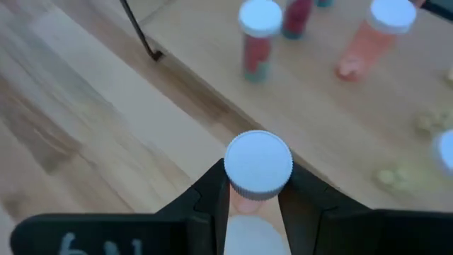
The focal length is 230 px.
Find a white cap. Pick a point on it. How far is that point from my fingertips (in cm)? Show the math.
Where the fingertips would meet: at (252, 167), depth ≈ 10.9 cm
White cap: at (258, 163), depth ≈ 9.1 cm
Ahead = object depth − fingertip depth = 9.1 − 10.9 = -1.8 cm
Right of the fingertips ≈ 0.1 cm
Down from the fingertips ≈ -0.5 cm
Straight-line distance = √(ahead² + right² + down²) = √((-1.8)² + 0.1² + (-0.5)²) = 1.9 cm
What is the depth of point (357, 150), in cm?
17.2
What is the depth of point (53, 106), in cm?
24.7
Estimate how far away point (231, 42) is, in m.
0.21
